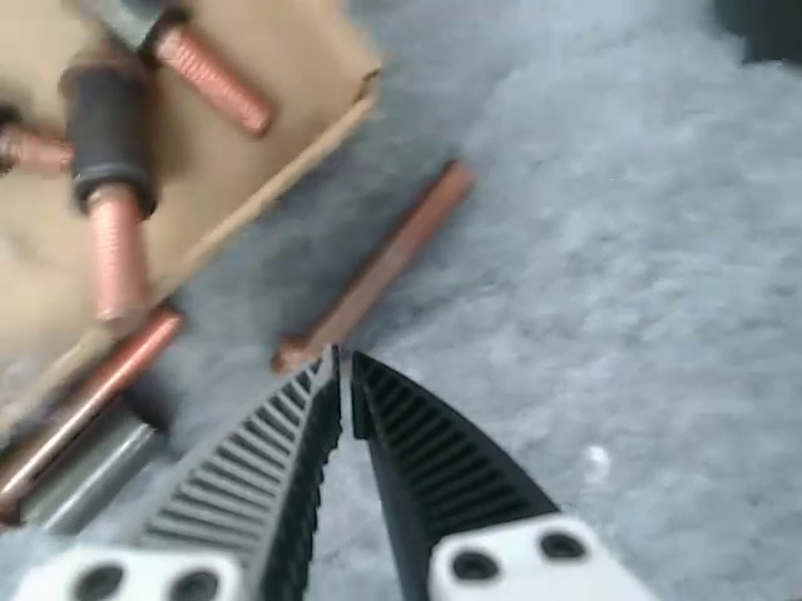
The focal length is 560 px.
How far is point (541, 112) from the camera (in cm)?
15.1
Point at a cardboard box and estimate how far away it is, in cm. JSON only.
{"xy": [270, 162], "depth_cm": 14.6}
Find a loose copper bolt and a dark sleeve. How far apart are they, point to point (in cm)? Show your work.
Loose copper bolt: pixel (382, 259), depth ≈ 14.7 cm
Dark sleeve: pixel (82, 465), depth ≈ 13.8 cm
Gap in the image plane ≈ 8.9 cm
Depth gap = 14.7 - 13.8 = 0.9 cm
Total distance = sqrt(gap in the image plane^2 + depth gap^2) = sqrt(8.9^2 + 0.9^2) = 8.9 cm
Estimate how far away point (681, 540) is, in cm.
16.3
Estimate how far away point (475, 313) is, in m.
0.155
